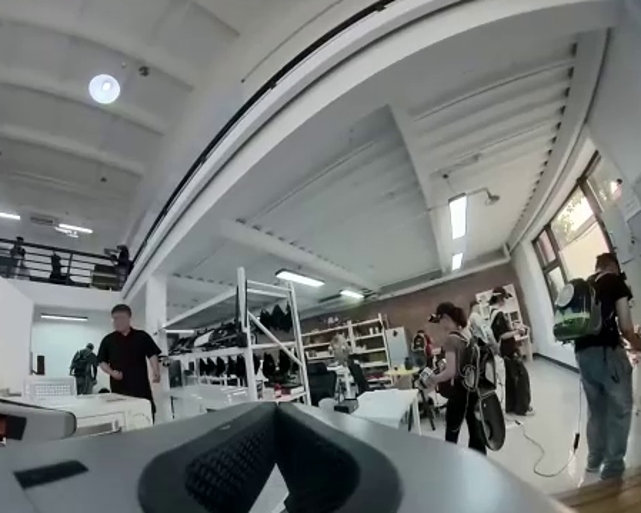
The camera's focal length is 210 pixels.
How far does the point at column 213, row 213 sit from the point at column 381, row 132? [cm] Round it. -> 159 cm
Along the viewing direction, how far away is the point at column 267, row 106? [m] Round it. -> 1.37 m
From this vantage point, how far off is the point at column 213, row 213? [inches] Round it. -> 72 in
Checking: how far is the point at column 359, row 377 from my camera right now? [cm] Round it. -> 318 cm
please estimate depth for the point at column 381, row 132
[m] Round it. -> 1.72 m
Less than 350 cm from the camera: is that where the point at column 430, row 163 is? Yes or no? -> yes
